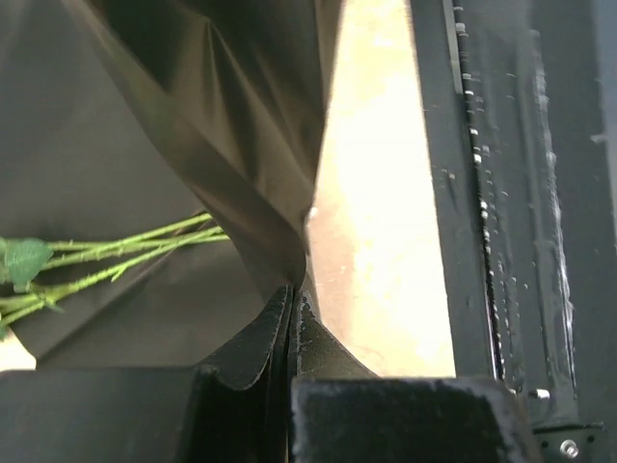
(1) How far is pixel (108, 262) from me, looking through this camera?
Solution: About 13.1 in.
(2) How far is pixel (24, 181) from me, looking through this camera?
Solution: About 13.3 in.
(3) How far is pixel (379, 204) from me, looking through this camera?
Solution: About 13.2 in.
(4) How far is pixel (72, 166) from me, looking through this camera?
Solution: About 13.3 in.
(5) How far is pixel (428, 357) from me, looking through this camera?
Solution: About 13.4 in.
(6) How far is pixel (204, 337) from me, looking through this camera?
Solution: About 13.5 in.
